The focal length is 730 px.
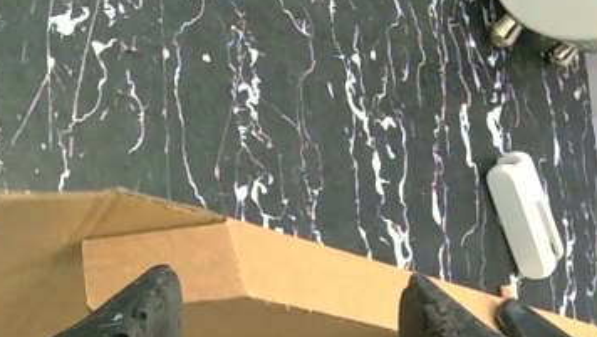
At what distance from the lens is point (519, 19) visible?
1.989 feet

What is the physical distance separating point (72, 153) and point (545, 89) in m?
0.54

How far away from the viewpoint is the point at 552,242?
2.020 feet

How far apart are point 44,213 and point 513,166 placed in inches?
18.77

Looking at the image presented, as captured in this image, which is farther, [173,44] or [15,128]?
[173,44]

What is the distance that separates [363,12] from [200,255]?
0.35 metres

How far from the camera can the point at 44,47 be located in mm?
318

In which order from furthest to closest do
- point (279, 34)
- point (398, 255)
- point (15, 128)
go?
point (398, 255) → point (279, 34) → point (15, 128)

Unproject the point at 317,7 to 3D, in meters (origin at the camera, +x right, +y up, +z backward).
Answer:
(0.012, 0.103, -0.469)

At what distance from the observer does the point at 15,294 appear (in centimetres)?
19.1

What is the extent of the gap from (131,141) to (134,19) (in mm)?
62

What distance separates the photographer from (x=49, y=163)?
31.1cm

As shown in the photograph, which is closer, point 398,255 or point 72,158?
point 72,158

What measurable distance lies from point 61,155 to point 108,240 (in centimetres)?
14.4

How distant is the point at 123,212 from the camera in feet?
0.59

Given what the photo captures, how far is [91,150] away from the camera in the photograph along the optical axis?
0.33 m

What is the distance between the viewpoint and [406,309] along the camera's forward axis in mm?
131

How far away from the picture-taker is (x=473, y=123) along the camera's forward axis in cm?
59.9

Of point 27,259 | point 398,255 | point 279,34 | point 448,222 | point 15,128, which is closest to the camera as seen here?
point 27,259

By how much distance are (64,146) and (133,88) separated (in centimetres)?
4.9

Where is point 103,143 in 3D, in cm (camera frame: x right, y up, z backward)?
(-8.9, 1.1, -33.3)

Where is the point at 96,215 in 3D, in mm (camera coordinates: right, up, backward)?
(-50, -12, -180)
